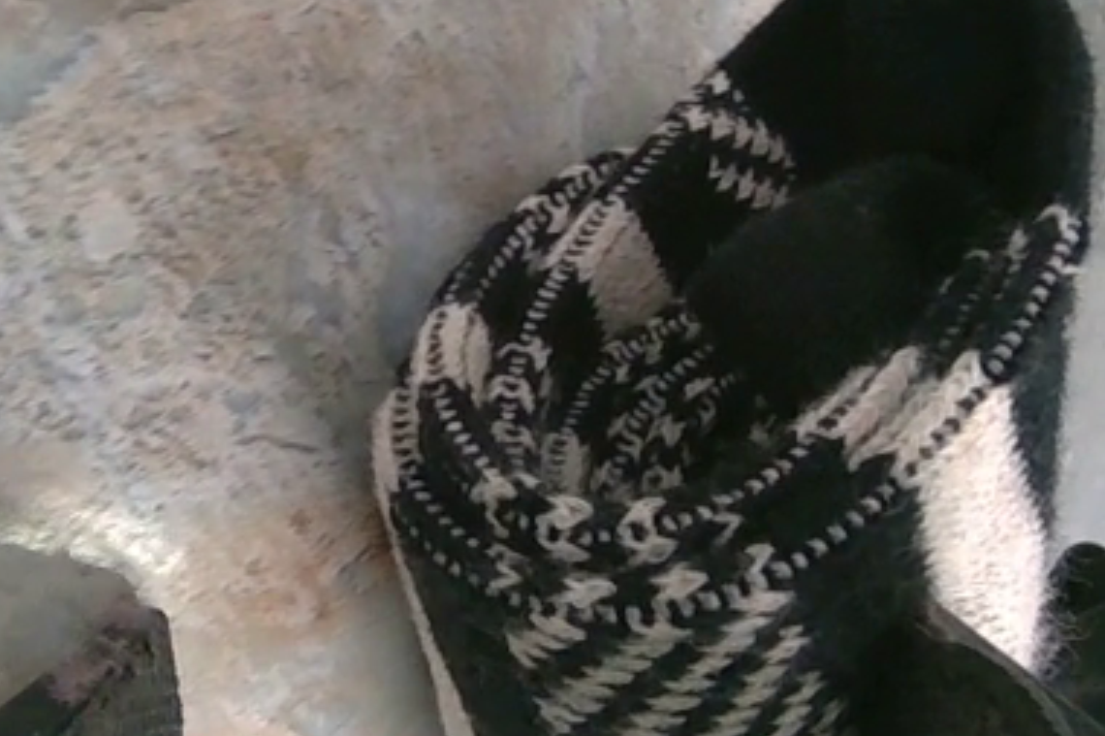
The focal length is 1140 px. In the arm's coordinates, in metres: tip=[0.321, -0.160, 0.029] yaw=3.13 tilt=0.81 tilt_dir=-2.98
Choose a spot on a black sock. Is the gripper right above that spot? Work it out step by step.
Black sock: at (745, 501)
Spot straight below the gripper: (524, 665)
Error right in the picture: about 0.005 m
Error up in the picture: about 0.021 m
Picture right, in the arm's axes = (cos(yaw), sin(yaw)) = (cos(3.13), sin(3.13)) = (-1.000, 0.012)
Picture up, in the arm's axes = (-sin(yaw), cos(yaw)) = (-0.012, -1.000)
Move = error right * picture right + error up * picture up = 0.005 * (-1.000, 0.012) + 0.021 * (-0.012, -1.000) = (-0.005, -0.021) m
New position = tip + move = (0.321, -0.160) + (-0.005, -0.021) = (0.316, -0.181) m
Distance to move = sqrt((-0.005)^2 + (-0.021)^2) = 0.022 m
Lined up (within 0.02 m)? 0.022 >= 0.02, so no
